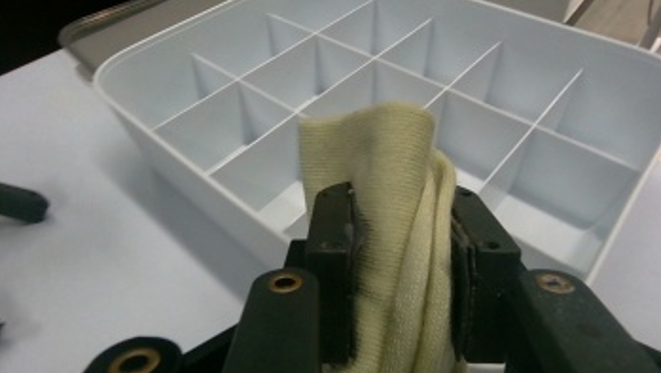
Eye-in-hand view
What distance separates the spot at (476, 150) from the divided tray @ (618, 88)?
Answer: 9.8 centimetres.
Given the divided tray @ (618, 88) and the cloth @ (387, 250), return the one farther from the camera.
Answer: The divided tray.
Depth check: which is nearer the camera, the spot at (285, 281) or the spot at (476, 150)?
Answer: The spot at (285, 281).
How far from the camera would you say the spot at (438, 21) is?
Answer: 32.6 centimetres.
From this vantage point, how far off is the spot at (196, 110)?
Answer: 28.3 centimetres.
